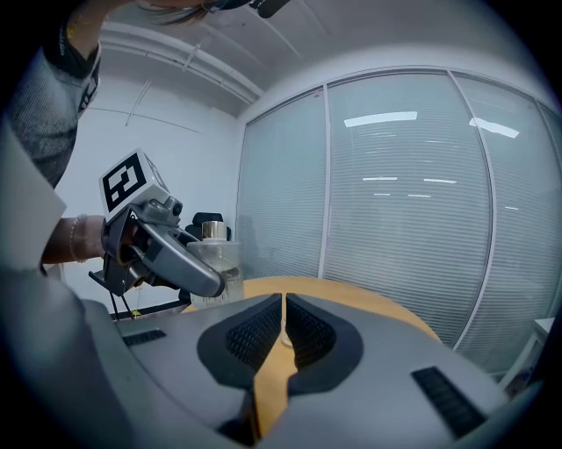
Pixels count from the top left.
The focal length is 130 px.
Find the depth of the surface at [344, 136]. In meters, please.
That's 0.787 m.

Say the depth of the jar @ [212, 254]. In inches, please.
That's 4.8 in.

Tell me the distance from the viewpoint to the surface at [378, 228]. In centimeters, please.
The surface at [378, 228] sits about 68.8 cm away.

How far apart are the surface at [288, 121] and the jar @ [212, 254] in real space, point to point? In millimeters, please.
I'd say 1406 mm.

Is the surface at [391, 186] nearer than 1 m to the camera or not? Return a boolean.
true

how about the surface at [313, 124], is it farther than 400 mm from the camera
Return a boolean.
true

